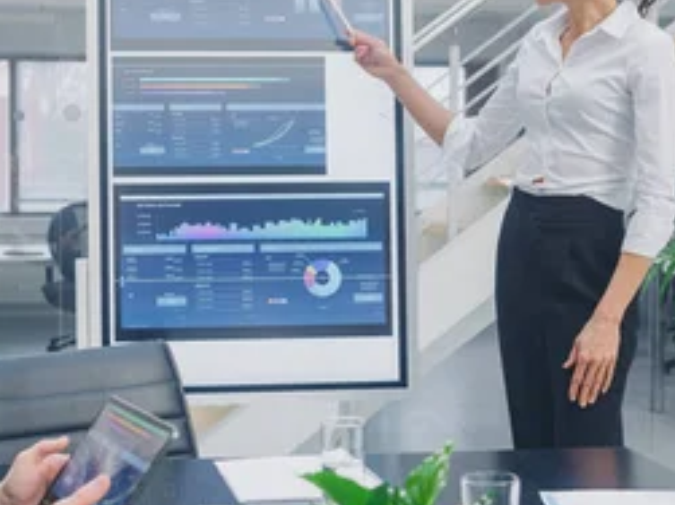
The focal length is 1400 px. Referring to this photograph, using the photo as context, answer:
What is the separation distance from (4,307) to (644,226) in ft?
8.66

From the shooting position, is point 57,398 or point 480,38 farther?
point 480,38

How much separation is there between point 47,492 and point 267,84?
1.70 meters

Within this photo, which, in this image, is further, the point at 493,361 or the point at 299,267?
the point at 493,361

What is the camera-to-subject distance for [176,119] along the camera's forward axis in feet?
11.0

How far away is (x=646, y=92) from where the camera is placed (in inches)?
111

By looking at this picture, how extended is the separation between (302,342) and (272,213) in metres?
0.32

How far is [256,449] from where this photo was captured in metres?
4.35

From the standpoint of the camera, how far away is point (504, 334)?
2955 millimetres

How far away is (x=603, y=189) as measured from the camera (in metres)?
2.90

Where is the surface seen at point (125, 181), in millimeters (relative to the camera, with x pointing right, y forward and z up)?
(-502, 3340, 169)

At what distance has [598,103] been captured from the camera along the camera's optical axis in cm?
288

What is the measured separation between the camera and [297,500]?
2089 millimetres

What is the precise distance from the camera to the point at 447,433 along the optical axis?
6230 mm

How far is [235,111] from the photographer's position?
3.35 metres

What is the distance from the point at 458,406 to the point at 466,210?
205 cm

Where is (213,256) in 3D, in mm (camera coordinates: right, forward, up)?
(-295, 3372, -9)

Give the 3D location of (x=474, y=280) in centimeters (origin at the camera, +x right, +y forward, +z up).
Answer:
(48, 487, -10)

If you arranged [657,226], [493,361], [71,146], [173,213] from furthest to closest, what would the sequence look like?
[493,361], [71,146], [173,213], [657,226]

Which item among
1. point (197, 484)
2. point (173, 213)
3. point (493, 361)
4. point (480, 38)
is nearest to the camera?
point (197, 484)

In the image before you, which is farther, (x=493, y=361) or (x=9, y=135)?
(x=493, y=361)

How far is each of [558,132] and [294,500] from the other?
1.17m

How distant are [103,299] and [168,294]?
0.50ft
